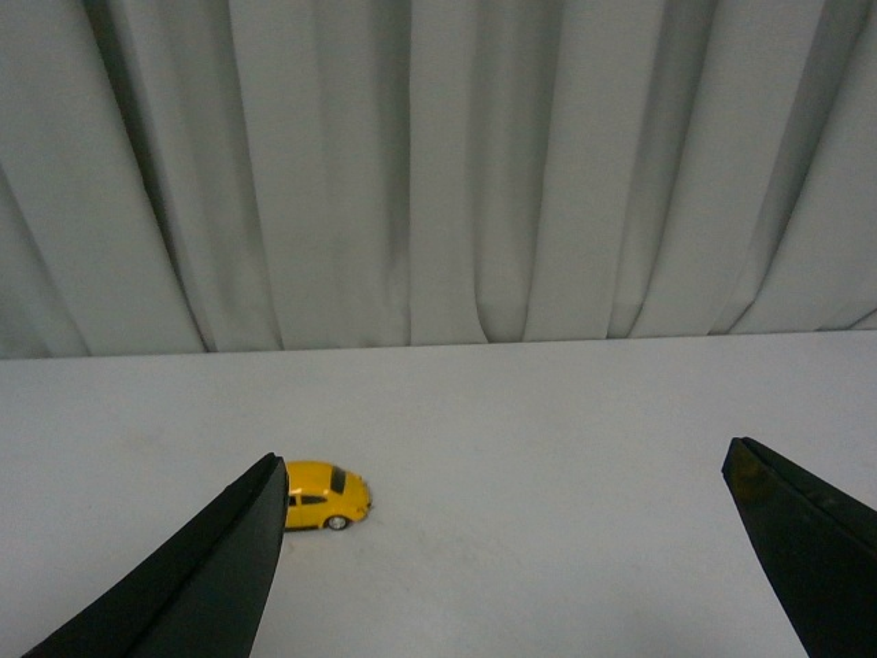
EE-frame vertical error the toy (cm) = down 21
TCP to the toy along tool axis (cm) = 19
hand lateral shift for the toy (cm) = left 8
